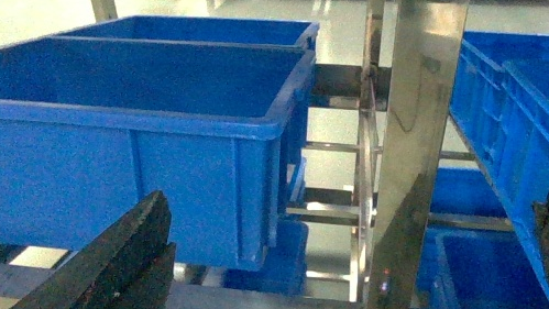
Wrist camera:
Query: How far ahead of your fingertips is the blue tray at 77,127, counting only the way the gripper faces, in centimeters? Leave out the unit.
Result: 27.9
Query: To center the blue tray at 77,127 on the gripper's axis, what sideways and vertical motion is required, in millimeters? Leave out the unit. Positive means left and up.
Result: [234, -158]
